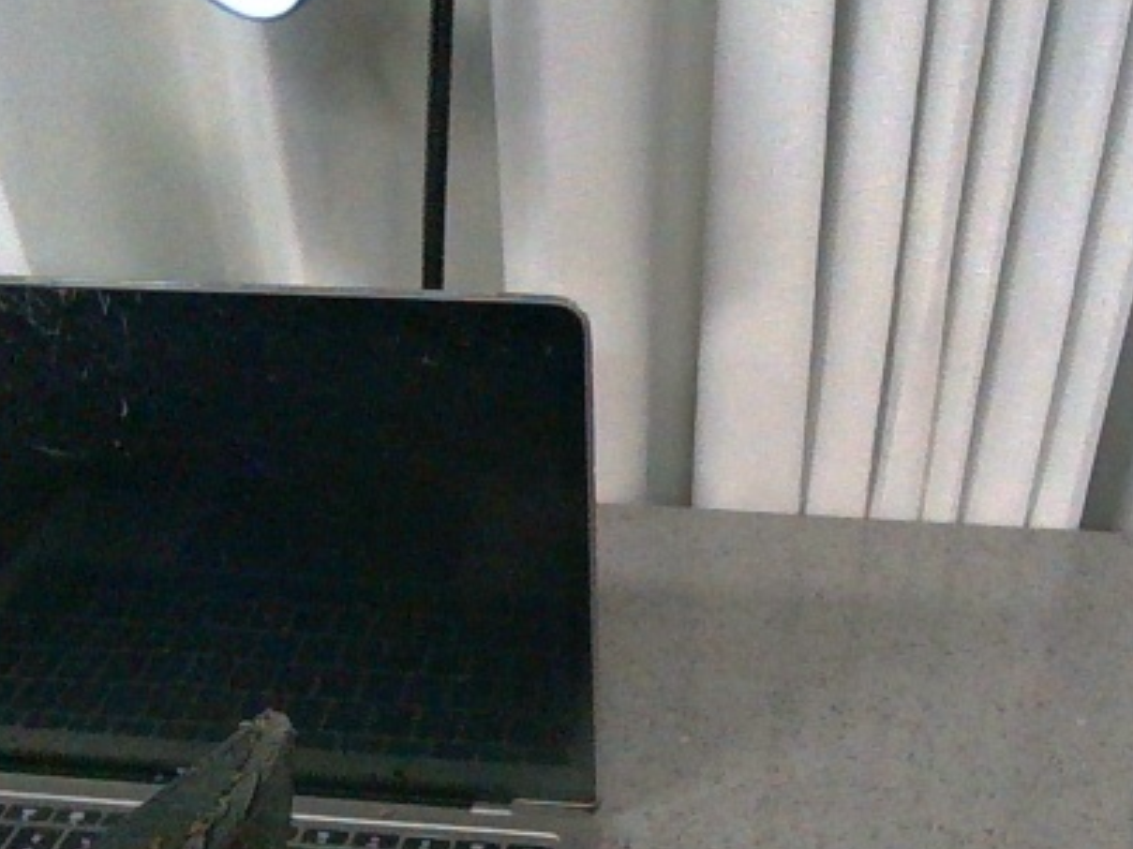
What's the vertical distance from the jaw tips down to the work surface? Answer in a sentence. The tool tip's height over the work surface is 0.258 metres.
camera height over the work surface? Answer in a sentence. The camera is 0.329 metres above the work surface.
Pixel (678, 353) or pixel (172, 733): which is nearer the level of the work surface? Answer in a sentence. The one that's lower is pixel (172, 733).
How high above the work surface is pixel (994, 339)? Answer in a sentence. Relative to the work surface, the height of pixel (994, 339) is 0.111 metres.
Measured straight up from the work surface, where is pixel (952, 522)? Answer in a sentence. Relative to the work surface, the height of pixel (952, 522) is 0.000 metres.
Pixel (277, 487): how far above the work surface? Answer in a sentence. Measured up from the work surface, pixel (277, 487) is at 0.154 metres.
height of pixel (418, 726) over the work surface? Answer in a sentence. Relative to the work surface, the height of pixel (418, 726) is 0.048 metres.
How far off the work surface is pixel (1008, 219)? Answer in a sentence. Measured up from the work surface, pixel (1008, 219) is at 0.175 metres.
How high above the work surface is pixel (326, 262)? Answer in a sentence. Pixel (326, 262) is 0.136 metres above the work surface.
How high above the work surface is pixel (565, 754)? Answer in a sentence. Measured up from the work surface, pixel (565, 754) is at 0.035 metres.
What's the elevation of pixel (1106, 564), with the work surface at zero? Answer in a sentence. Pixel (1106, 564) is 0.000 metres above the work surface.
